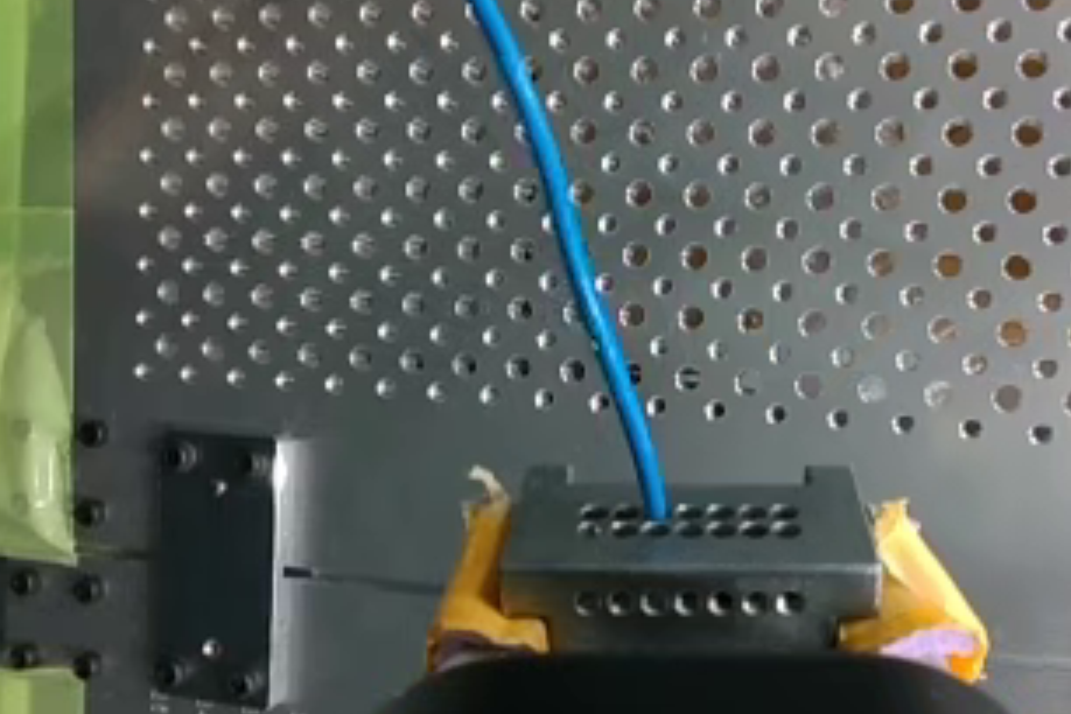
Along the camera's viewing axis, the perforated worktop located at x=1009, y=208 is 0.319 meters out.
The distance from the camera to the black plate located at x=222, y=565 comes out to 0.386 meters.
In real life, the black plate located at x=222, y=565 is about 0.097 meters long.
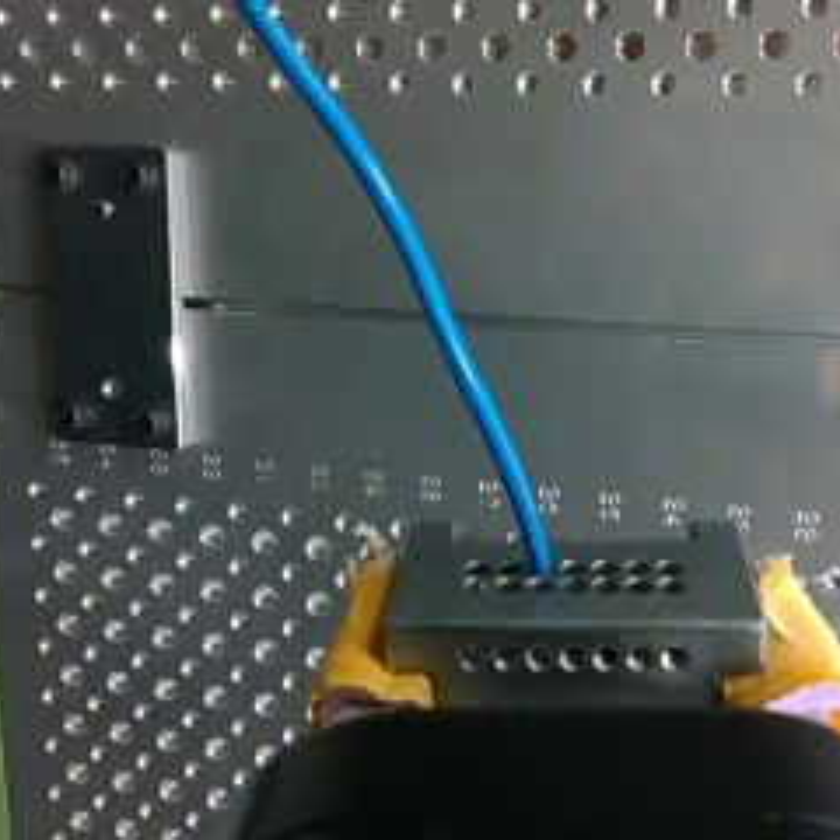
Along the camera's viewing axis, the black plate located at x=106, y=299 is 0.355 meters out.
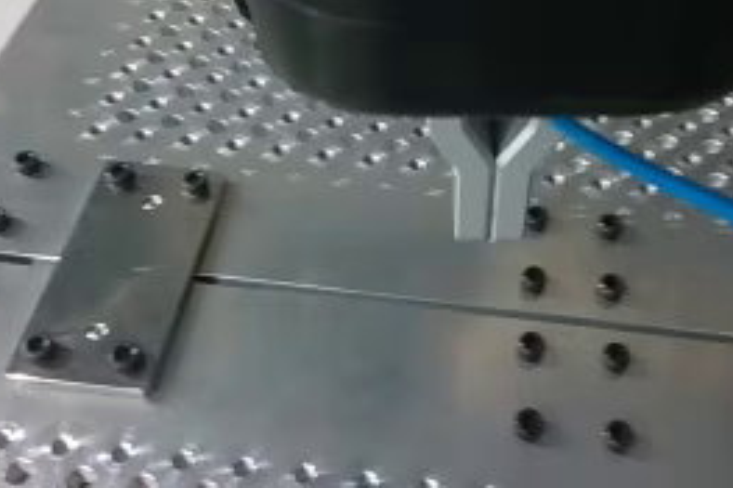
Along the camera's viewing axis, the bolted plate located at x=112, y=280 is 0.316 meters out.
